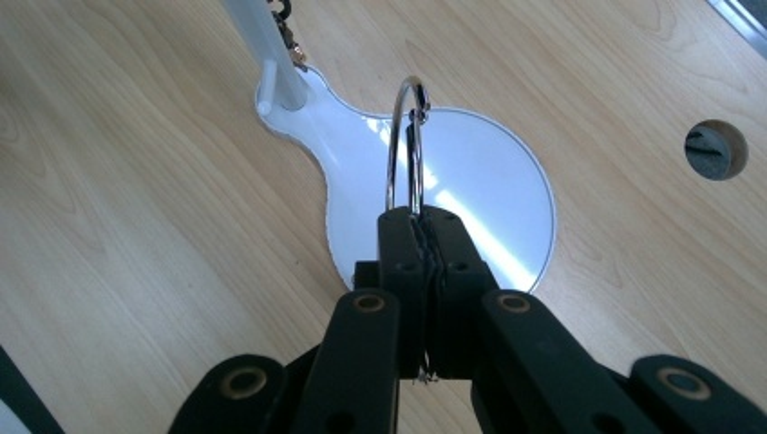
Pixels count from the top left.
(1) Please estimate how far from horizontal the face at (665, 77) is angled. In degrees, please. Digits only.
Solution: 0
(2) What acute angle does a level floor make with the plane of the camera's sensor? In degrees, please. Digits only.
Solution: 7
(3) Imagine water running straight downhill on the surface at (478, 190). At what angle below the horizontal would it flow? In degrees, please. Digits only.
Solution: 0
